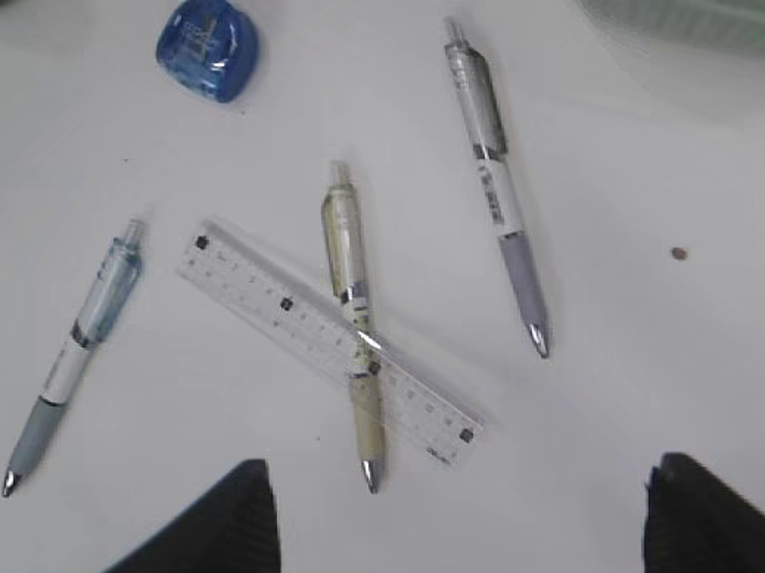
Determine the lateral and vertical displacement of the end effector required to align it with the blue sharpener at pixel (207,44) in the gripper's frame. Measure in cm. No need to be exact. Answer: To line the gripper up with the blue sharpener at pixel (207,44) in its own frame, it should move 10 centimeters to the left and 5 centimeters up.
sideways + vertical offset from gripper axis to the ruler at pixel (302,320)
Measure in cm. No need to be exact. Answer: The sideways and vertical offset from the gripper's axis to the ruler at pixel (302,320) is 7 centimeters to the left and 6 centimeters down.
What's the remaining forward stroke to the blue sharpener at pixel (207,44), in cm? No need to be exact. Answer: Roughly 24 centimeters.
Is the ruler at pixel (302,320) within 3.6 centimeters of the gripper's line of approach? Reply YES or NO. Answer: NO.
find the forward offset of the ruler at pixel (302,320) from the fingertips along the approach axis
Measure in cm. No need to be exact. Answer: I'd say 20 centimeters.
